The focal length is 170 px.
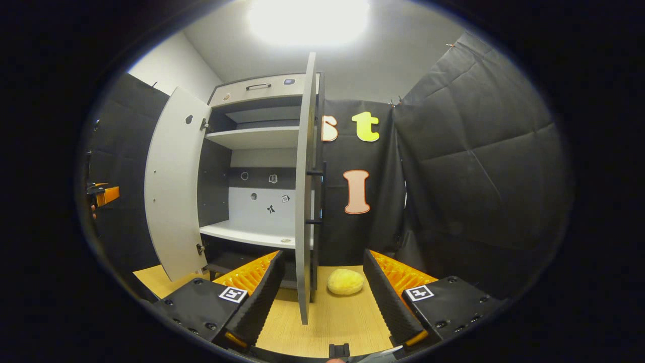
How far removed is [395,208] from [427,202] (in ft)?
0.76

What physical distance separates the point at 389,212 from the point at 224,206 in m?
0.90

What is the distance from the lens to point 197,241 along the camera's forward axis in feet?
1.46

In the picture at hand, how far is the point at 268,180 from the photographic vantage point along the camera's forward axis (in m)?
0.73

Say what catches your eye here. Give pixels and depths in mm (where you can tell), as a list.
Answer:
- shoe cabinet (262,150): 740 mm
- bench (327,322)
- yellow sponge (345,281): 519 mm

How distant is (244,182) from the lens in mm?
728

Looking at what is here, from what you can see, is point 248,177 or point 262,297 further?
point 248,177

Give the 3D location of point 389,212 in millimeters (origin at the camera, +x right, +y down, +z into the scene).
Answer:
(389, 183, 888)

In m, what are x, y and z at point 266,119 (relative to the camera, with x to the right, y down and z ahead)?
(-0.287, -0.374, 0.723)

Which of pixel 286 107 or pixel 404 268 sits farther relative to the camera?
pixel 286 107

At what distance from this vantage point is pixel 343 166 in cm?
94.5

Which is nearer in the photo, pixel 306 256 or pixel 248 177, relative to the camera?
pixel 306 256

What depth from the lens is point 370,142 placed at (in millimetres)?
967

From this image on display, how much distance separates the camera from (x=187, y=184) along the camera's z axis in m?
0.43

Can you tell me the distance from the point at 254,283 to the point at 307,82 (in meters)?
0.35

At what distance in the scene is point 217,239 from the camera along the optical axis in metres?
0.58

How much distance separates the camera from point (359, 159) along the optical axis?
37.44 inches

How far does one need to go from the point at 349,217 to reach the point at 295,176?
0.42 m
